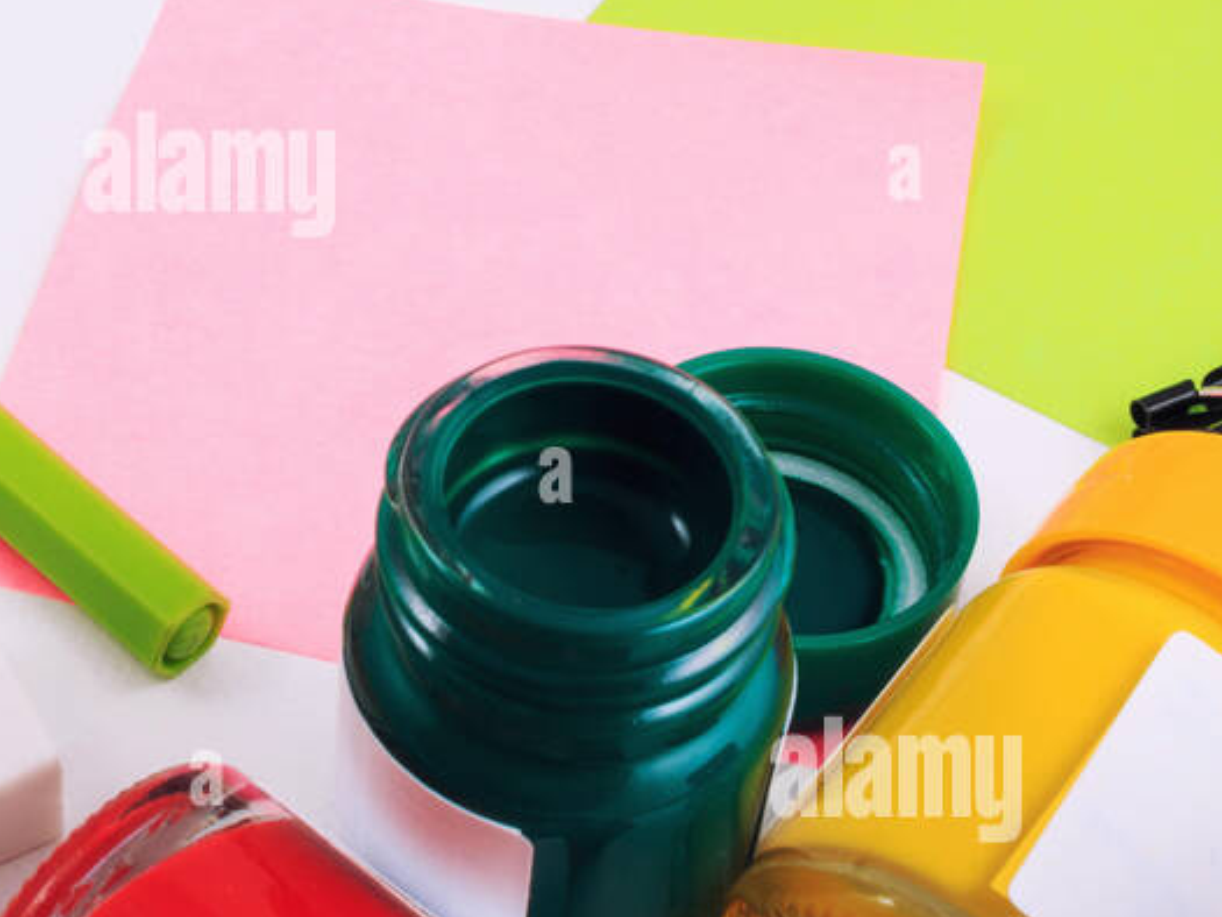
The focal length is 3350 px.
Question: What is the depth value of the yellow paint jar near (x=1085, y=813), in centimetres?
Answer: Estimated at 23.0 centimetres.

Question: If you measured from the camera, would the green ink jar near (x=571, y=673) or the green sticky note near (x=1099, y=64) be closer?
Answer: That would be the green ink jar.

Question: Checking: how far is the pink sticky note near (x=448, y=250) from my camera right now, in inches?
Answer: 12.2 inches, roughly.

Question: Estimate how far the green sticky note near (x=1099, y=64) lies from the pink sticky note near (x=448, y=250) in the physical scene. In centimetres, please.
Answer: Roughly 7.0 centimetres.

